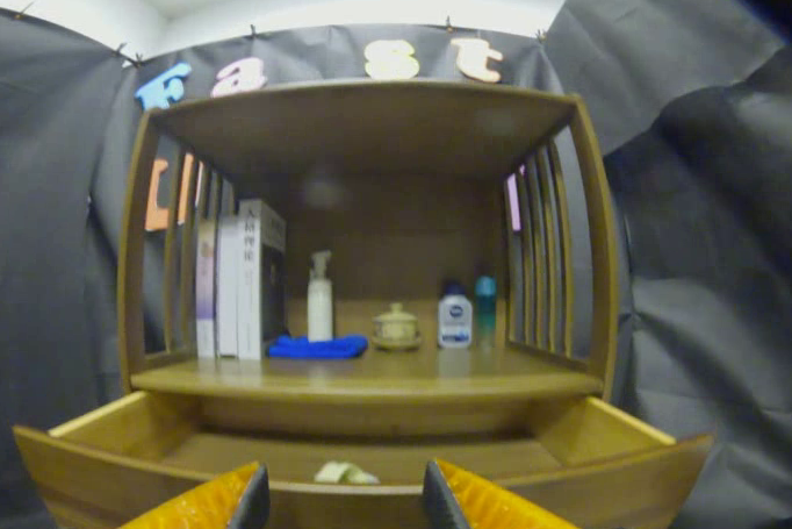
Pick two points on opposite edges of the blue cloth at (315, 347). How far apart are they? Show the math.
Physical size ~ 15.3 cm
Edges: (268, 347), (367, 347)
Size in the image = 367 - 268 = 99 px
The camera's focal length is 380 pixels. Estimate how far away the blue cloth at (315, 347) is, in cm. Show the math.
Distance = focal length * physical size / size in the image = 380 * 15.3 / 99 = 58.7 cm
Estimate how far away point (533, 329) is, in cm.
54.6
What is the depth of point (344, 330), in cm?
70.6
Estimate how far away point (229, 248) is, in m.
0.54
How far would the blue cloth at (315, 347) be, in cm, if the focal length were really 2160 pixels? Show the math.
Distance = focal length * physical size / size in the image = 2160 * 15.3 / 99 = 333.8 cm
